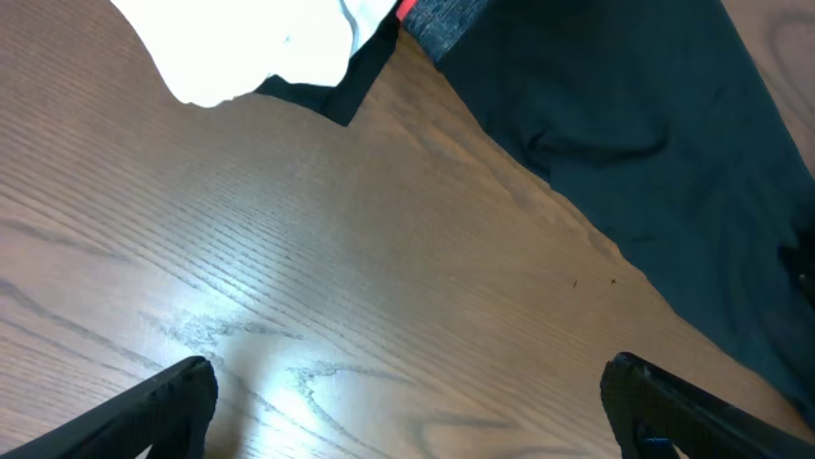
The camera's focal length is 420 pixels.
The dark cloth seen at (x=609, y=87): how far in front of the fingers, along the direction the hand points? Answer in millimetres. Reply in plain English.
Along the tool axis, the dark cloth seen at (x=609, y=87) sits beyond the tool tip by 285 mm.
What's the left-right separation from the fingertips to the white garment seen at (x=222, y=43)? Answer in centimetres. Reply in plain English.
Compared with the fingertips, the white garment seen at (x=222, y=43) sits off to the side by 11.5 cm left.
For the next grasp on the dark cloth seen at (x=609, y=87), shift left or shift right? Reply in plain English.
To center on the dark cloth seen at (x=609, y=87), the arm must translate right.
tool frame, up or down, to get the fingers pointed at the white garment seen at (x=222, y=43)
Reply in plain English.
To aim directly at the white garment seen at (x=222, y=43), the end effector must shift, in its own frame, up.
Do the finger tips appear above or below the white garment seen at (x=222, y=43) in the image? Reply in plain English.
The finger tips appear below the white garment seen at (x=222, y=43) in the image.
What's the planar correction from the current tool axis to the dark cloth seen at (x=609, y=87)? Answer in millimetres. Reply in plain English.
The alignment correction needed for the dark cloth seen at (x=609, y=87) in the end effector's frame is 162 mm right and 29 mm up.
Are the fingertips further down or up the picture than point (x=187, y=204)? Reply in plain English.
In the picture, the fingertips appear further down.
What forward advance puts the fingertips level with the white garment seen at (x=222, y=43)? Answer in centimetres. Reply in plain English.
Only counting the approach direction, the white garment seen at (x=222, y=43) is forward of the fingertip plane by 20.2 cm.
